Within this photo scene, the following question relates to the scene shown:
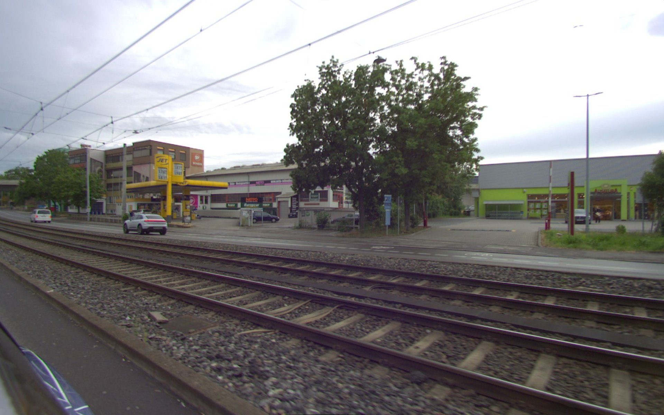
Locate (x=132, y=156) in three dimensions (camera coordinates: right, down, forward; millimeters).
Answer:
(-44471, -10965, 78834)

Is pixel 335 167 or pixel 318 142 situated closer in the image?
pixel 318 142

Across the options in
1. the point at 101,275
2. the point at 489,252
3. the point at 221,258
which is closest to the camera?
the point at 101,275

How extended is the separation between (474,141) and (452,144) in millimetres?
3238

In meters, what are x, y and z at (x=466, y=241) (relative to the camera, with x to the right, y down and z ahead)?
(7.84, 1.93, 19.37)

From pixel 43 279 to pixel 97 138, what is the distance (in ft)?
56.1

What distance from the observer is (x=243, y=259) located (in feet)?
42.0

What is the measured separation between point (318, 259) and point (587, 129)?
1959 cm

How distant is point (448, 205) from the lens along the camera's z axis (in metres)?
64.4

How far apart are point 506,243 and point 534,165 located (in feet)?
113

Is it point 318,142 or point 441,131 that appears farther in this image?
point 441,131

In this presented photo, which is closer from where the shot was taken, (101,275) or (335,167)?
(101,275)

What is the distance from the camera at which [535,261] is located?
11362 mm

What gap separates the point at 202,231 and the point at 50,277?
2697cm

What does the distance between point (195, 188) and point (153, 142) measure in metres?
37.3

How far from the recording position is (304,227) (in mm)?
34054

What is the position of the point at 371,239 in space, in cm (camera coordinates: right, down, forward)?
(282, 203, 2188)

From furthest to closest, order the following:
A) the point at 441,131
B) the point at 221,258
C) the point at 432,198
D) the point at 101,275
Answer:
1. the point at 432,198
2. the point at 441,131
3. the point at 221,258
4. the point at 101,275

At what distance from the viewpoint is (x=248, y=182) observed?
239ft

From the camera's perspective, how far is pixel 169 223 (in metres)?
26.4

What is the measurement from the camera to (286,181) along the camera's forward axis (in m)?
67.7

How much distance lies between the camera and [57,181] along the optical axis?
64.1 meters

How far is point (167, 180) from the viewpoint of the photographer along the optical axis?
134ft
